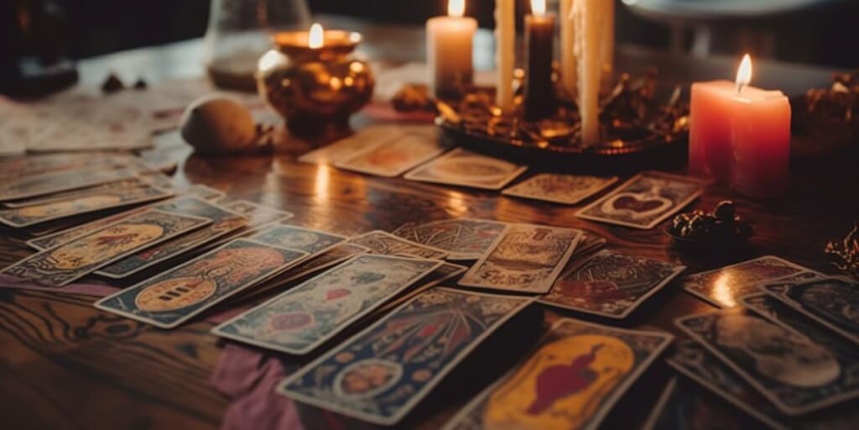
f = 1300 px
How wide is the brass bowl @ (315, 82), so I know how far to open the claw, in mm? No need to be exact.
120
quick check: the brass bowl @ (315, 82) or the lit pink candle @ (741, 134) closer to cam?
lit pink candle
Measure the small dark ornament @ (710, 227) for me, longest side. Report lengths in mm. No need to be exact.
66
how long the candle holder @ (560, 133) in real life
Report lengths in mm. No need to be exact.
234
